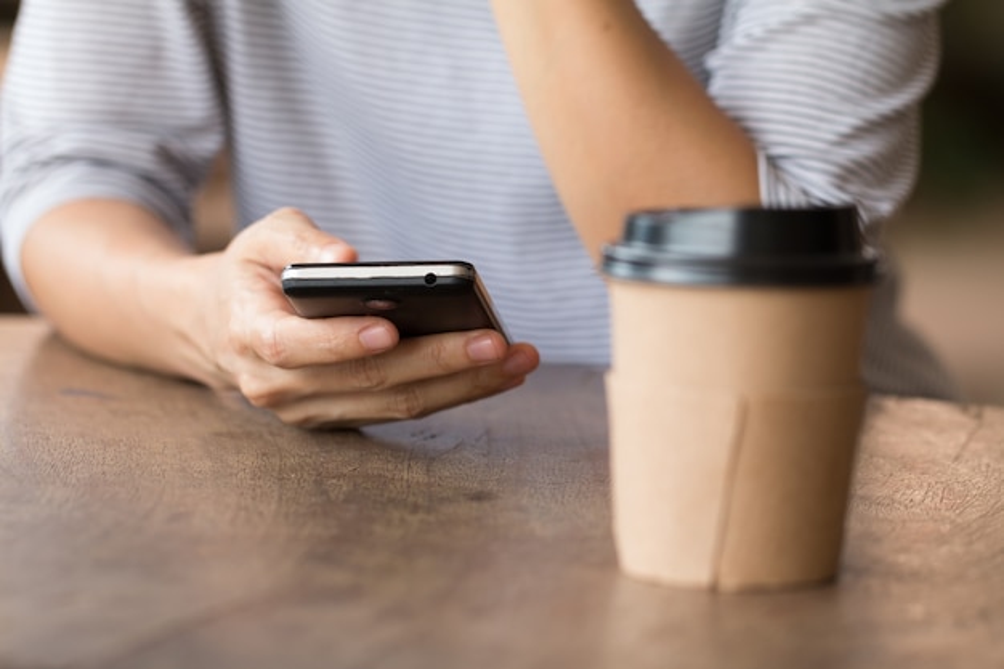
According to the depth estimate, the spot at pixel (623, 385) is 66 centimeters from the camera.
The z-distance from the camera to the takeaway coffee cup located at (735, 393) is 65 centimeters.
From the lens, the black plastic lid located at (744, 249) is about 63 centimeters away.
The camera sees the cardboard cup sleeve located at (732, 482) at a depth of 65 centimeters.
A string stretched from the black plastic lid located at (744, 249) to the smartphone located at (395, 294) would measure 22 centimeters.
